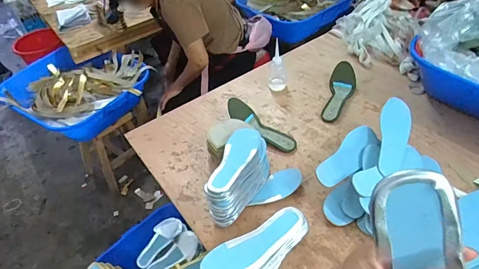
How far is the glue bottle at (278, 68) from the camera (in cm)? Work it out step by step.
Edge pixels: (277, 38), (277, 91)
Actual size ≈ 18.7 cm
Size in the image = 91 - 38 = 53 px
Focal length ≈ 350 px
Depth = focal length × actual size / size in the image = 350 × 18.7 / 53 = 123.5 cm
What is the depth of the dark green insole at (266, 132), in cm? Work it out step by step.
Edge pixels: (227, 102), (293, 150)
Actual size ≈ 25.6 cm
Size in the image = √((293 - 227)² + (150 - 102)²) = 82 px
Depth = focal length × actual size / size in the image = 350 × 25.6 / 82 = 109.3 cm
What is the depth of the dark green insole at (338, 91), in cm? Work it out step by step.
Edge pixels: (346, 61), (329, 123)
Actual size ≈ 21.6 cm
Size in the image = √((346 - 329)² + (123 - 61)²) = 64 px
Depth = focal length × actual size / size in the image = 350 × 21.6 / 64 = 118.1 cm
